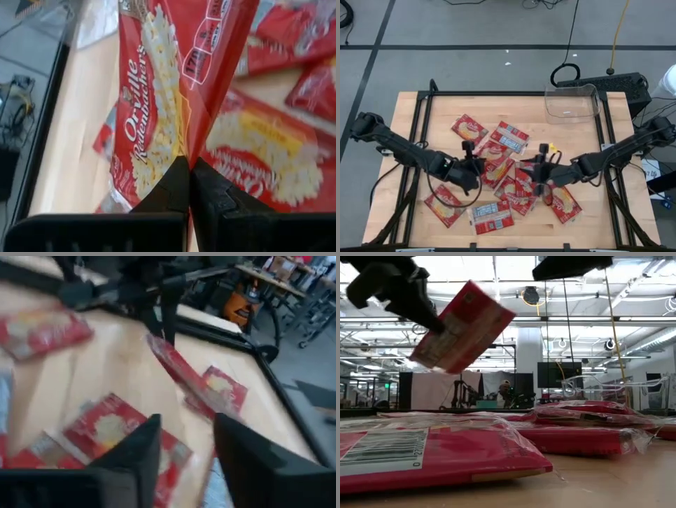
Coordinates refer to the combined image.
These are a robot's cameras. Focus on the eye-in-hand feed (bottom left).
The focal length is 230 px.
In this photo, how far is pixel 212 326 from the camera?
2.231ft

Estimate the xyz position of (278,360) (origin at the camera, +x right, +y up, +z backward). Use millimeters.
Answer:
(1425, 274, -2919)

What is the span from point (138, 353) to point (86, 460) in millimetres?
256

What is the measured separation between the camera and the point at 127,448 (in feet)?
0.226

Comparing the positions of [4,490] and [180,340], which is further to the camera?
[180,340]

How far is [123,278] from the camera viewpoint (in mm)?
222

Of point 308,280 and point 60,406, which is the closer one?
point 60,406

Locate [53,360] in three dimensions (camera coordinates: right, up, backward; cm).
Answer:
(-18.8, 3.5, -36.8)

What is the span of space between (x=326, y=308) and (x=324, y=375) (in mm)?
1072

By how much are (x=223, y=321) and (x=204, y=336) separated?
0.654 ft

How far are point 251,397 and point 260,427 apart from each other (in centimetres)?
8.8

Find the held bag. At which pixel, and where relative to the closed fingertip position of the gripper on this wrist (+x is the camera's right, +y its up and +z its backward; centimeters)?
(178,368), offset (-0.1, 2.9, -5.9)

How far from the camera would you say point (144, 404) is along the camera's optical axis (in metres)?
0.384

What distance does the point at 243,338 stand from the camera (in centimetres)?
70.7

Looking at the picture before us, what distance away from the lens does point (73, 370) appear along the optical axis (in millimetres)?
372

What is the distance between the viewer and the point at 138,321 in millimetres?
565

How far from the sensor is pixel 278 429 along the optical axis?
49.0cm

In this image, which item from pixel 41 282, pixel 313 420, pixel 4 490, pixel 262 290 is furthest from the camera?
pixel 262 290
